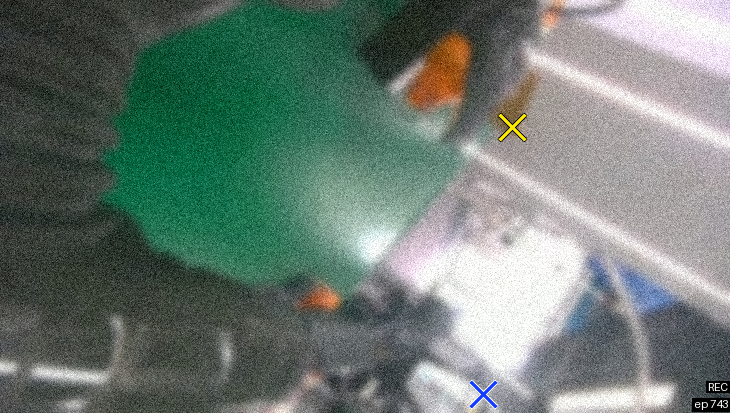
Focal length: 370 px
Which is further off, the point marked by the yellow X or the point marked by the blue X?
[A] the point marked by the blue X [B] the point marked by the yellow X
[A] the point marked by the blue X
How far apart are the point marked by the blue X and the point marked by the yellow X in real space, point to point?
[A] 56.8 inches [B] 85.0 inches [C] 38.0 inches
[A] 56.8 inches
